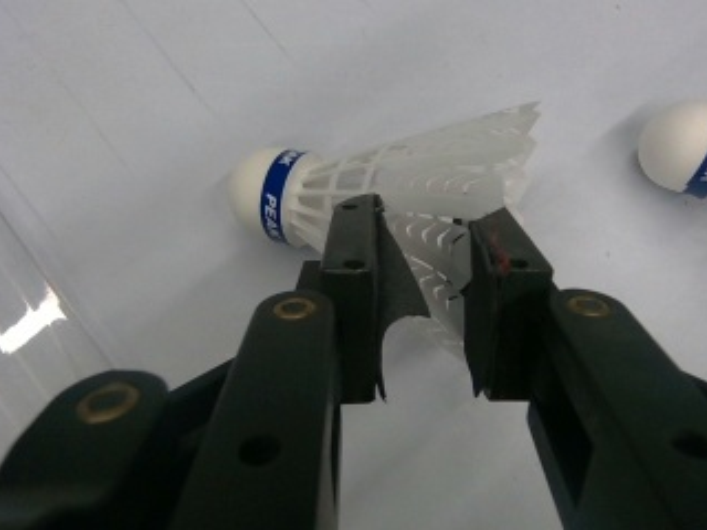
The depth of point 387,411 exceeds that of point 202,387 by 6.6 cm.
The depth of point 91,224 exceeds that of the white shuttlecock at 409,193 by 4.1 cm.
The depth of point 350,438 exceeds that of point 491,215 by 3.8 cm.
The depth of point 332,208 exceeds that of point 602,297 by 3.0 cm.
